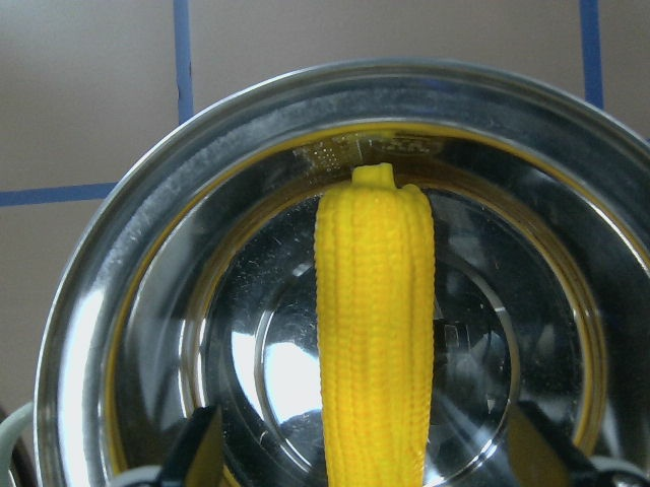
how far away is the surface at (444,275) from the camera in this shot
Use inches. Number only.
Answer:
9.4
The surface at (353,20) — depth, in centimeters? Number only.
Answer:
28.4
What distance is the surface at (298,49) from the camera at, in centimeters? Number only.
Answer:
28.8
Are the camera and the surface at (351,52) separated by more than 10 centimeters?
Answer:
yes
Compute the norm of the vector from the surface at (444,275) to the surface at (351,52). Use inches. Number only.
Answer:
5.8
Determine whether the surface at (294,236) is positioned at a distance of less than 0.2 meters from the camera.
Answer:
no
